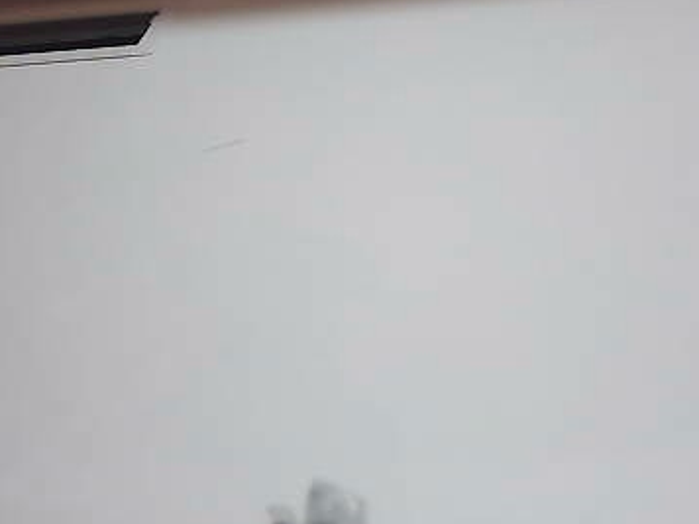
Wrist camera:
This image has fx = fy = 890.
Of the pair the surface at column 395, row 399 and the surface at column 505, row 95, the one farther out is the surface at column 505, row 95.
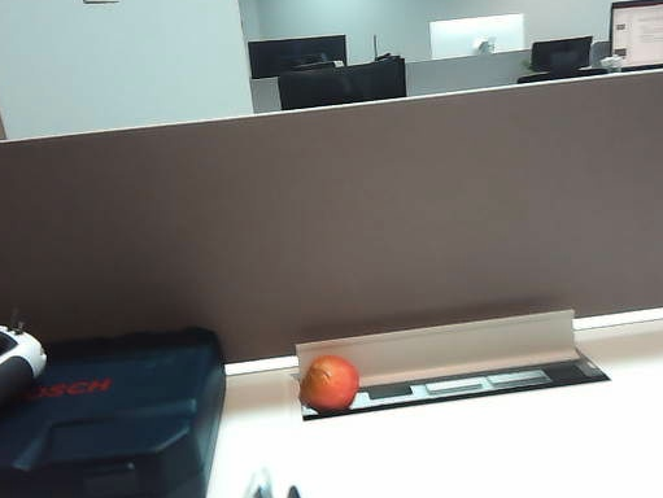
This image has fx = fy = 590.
Of the pair the surface at column 426, row 258 and the surface at column 387, row 75, the one farther out is the surface at column 387, row 75.
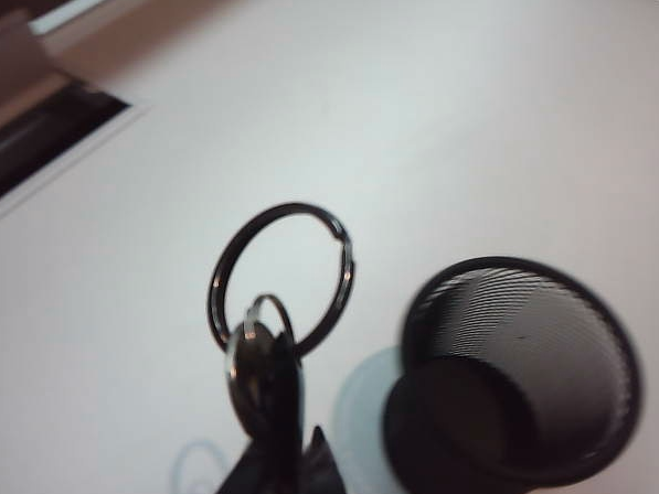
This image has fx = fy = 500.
Of the pair the surface at column 532, row 437 and the surface at column 46, row 141, the one farther out is the surface at column 46, row 141.
